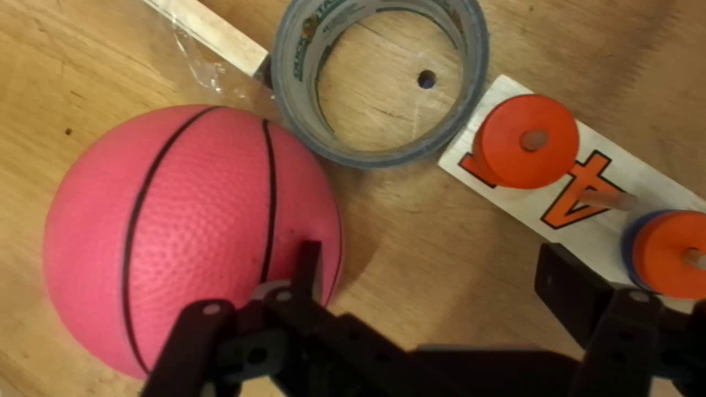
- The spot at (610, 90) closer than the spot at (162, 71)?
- yep
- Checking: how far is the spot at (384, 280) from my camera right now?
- around 22.7 centimeters
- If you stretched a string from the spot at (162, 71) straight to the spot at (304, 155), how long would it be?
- around 12.6 centimeters
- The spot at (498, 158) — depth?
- around 15.7 centimeters
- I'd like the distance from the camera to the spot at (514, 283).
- around 21.3 centimeters
